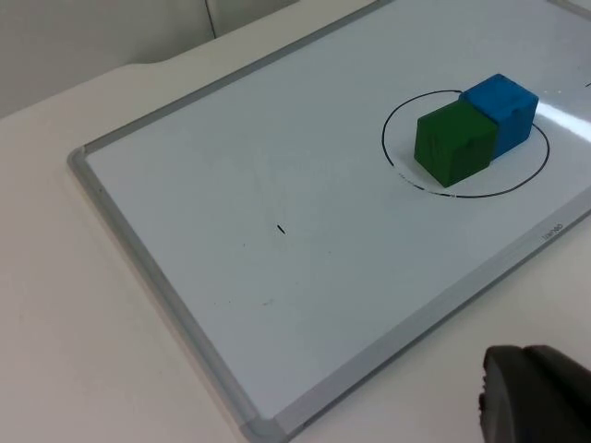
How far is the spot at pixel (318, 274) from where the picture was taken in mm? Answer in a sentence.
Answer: Its depth is about 470 millimeters.
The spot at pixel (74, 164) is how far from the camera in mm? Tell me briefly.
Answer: About 599 millimeters.
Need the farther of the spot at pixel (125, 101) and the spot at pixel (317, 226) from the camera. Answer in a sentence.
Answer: The spot at pixel (125, 101) is farther.
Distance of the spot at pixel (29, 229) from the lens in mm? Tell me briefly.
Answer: About 546 millimeters from the camera.
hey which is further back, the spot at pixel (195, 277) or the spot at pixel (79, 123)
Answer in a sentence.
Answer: The more distant is the spot at pixel (79, 123).
